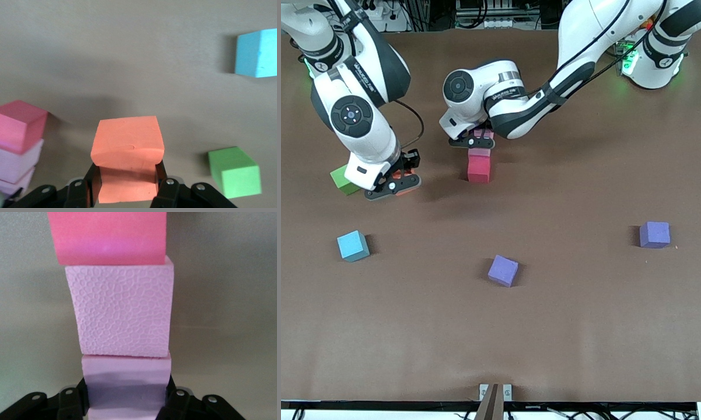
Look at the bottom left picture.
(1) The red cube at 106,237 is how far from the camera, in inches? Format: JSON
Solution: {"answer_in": 3.4}
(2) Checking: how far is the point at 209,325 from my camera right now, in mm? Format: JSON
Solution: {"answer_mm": 167}
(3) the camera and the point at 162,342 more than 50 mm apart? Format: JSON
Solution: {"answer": true}
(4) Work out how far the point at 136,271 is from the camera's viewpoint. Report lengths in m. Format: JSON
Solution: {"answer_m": 0.092}
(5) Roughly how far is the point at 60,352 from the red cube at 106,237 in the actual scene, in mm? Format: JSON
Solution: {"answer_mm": 154}
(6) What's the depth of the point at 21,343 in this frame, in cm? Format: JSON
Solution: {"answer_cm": 19.1}
